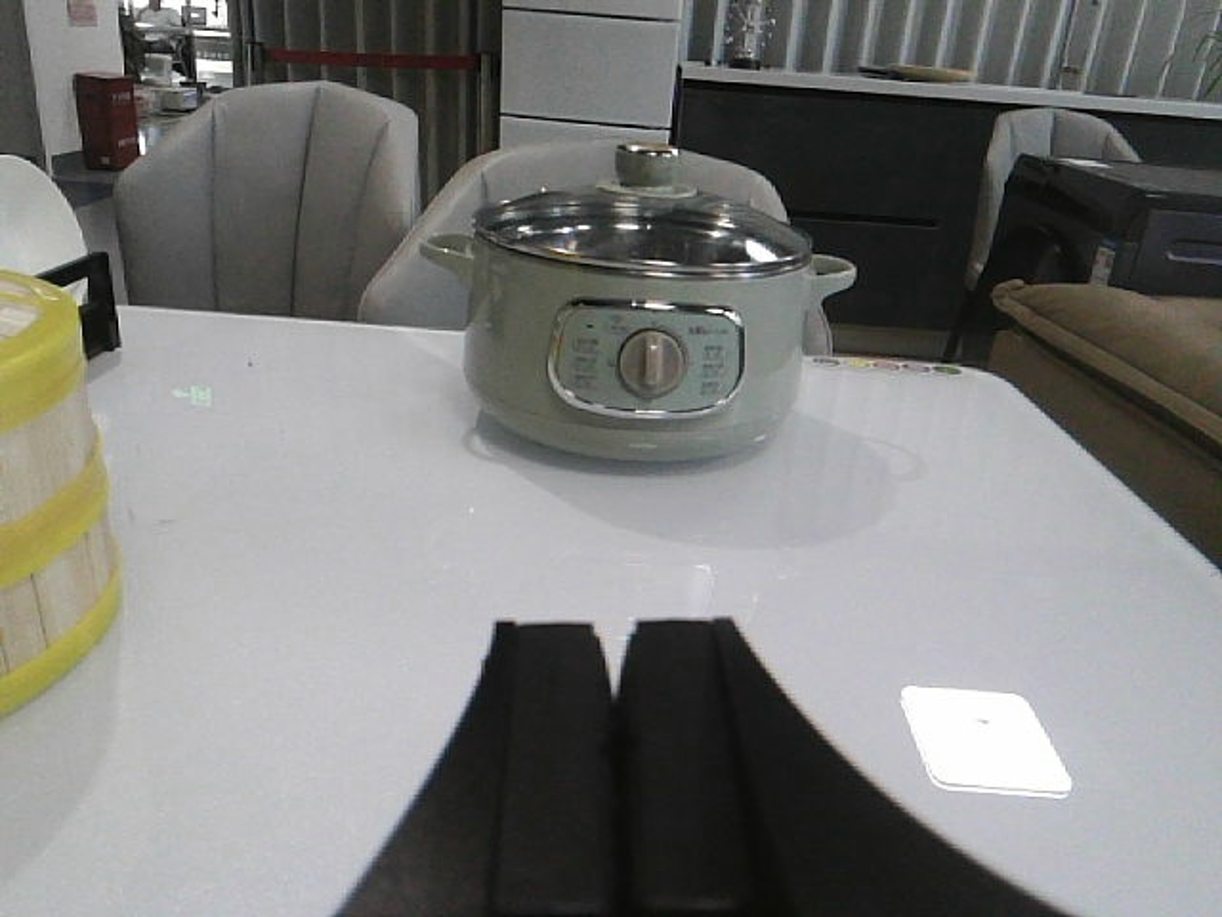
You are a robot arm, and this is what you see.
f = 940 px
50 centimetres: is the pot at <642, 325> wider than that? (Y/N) N
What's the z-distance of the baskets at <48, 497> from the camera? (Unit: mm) Roughly 380 millimetres from the viewpoint.
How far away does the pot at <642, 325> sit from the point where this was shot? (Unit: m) Roughly 0.560 metres from the viewpoint.
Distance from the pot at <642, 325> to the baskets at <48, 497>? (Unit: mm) They're about 317 millimetres apart.
